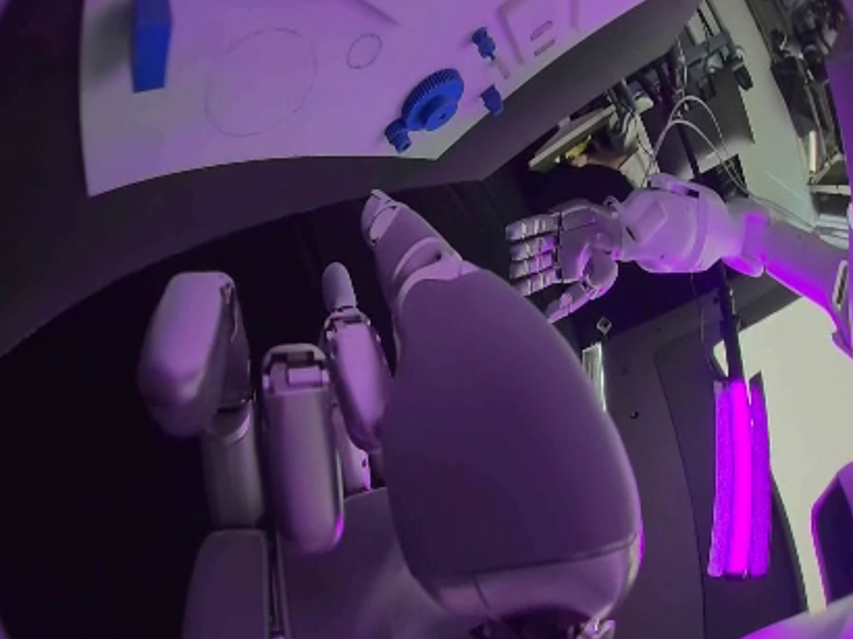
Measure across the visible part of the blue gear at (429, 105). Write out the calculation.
True size ≈ 5.8 cm
Edges: (408, 127), (459, 75)
Size in the image = √((459 - 408)² + (127 - 75)²) = 73 px
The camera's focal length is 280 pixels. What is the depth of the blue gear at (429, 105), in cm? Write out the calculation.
Depth = focal length × true size / size in the image = 280 × 5.8 / 73 = 22.2 cm
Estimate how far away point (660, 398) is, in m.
1.63
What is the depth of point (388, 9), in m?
0.11
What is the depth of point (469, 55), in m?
0.19
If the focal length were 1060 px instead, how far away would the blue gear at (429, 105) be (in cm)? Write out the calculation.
Depth = focal length × true size / size in the image = 1060 × 5.8 / 73 = 84.2 cm
